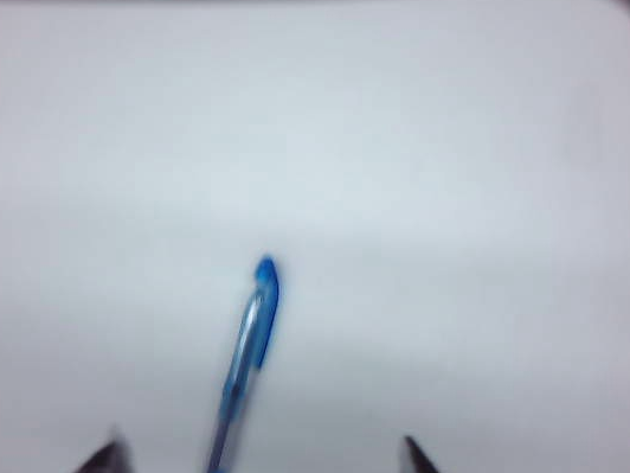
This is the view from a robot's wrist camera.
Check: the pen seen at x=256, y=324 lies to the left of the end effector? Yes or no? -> yes
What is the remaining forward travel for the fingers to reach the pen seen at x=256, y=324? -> 13.6 cm
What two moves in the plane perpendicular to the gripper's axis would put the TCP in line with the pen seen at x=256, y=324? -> 2.1 cm left, 9.0 cm down
